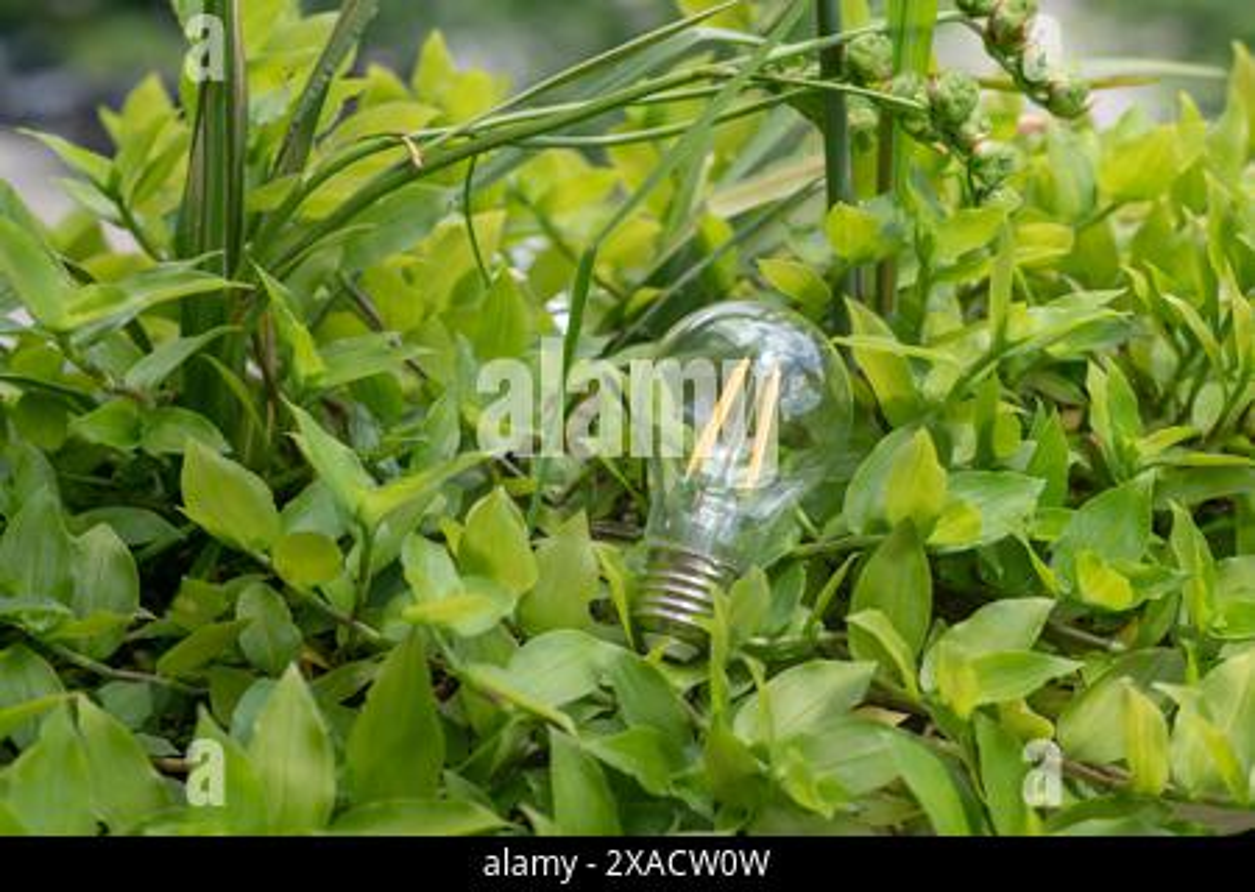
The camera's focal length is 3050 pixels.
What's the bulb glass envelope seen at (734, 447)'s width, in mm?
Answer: About 53 mm
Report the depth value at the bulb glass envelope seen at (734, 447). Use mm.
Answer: About 871 mm
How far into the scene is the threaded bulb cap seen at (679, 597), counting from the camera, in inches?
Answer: About 32.2 in
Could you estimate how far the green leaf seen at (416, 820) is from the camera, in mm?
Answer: About 735 mm
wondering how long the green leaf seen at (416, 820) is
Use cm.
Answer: About 4.0 cm
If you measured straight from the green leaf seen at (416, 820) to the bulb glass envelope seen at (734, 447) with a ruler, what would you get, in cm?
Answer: About 18.2 cm
